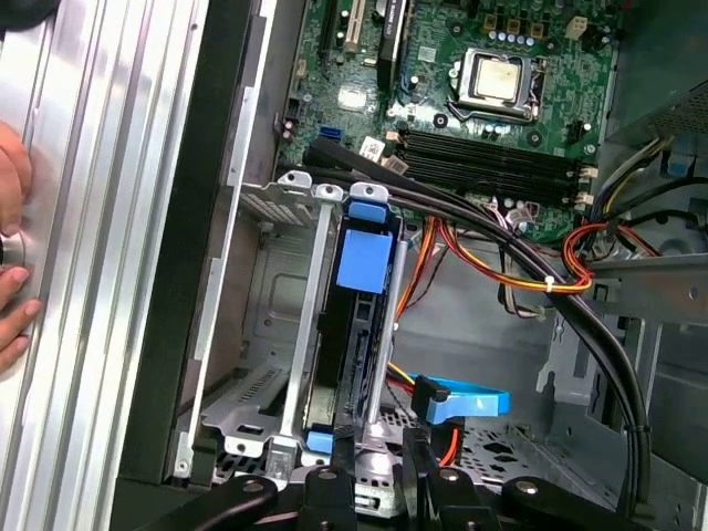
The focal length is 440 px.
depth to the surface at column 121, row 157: 36.0 cm
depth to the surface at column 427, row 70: 34.0 cm
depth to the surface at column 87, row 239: 35.8 cm
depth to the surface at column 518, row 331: 35.0 cm
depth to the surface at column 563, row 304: 25.8 cm
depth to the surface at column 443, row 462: 18.4 cm
